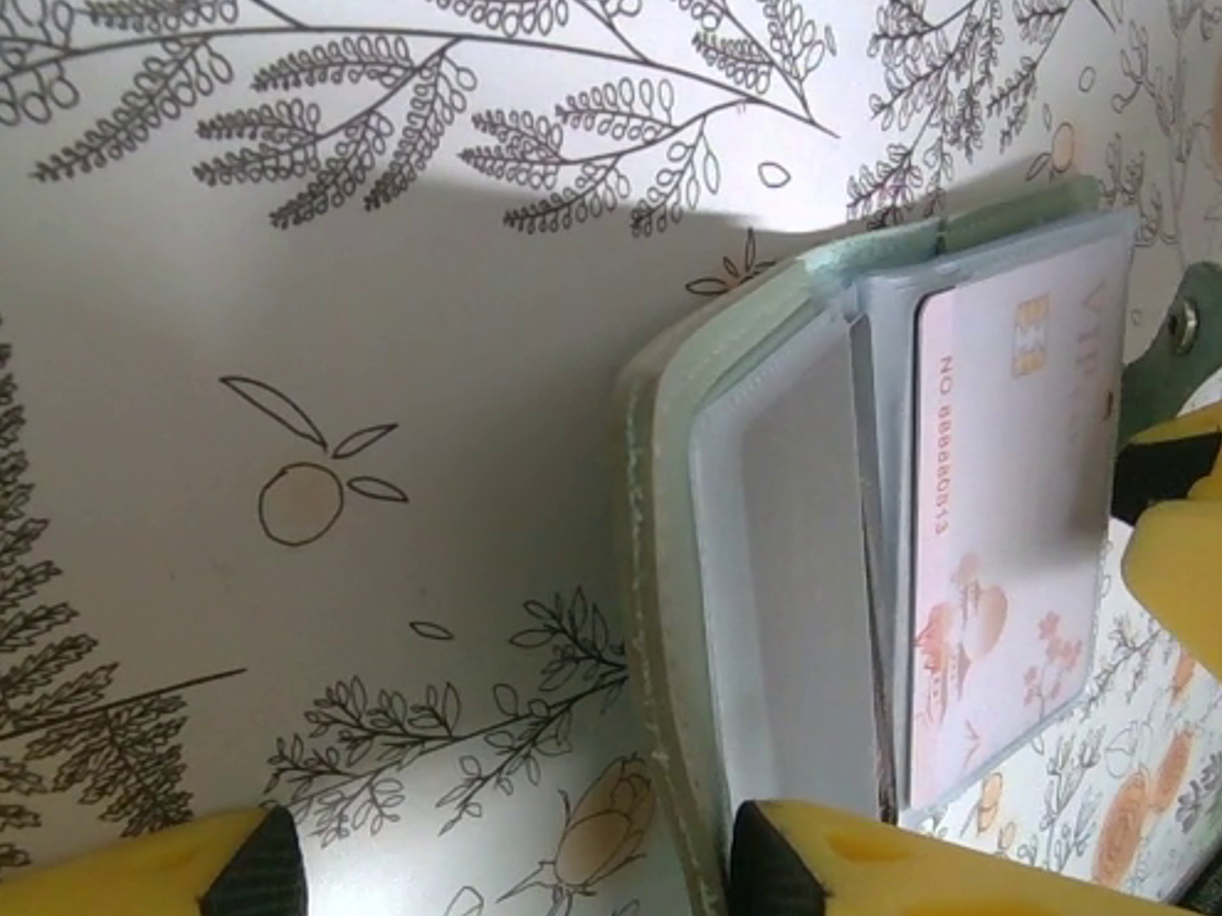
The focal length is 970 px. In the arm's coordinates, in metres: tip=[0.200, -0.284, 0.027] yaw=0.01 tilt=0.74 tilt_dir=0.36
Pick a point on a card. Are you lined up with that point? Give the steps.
Card: pixel (1015, 349)
Going straight down, the gripper lands at: (425, 787)
Error right in the image ≈ 0.097 m
Error up in the image ≈ 0.043 m
Image right, in the arm's axes = (cos(yaw), sin(yaw)) = (cos(0.01), sin(0.01)) = (1.000, 0.010)
Image up, in the arm's axes = (-sin(yaw), cos(yaw)) = (-0.010, 1.000)
Move = error right * image right + error up * image up = 0.097 * (1.000, 0.010) + 0.043 * (-0.010, 1.000) = (0.097, 0.044) m
Goal = tip + move = (0.200, -0.284) + (0.097, 0.044) = (0.297, -0.240) m
Distance to move = sqrt(0.097^2 + 0.044^2) = 0.107 m
Lined up (within 0.02 m)? 0.107 >= 0.02, so no
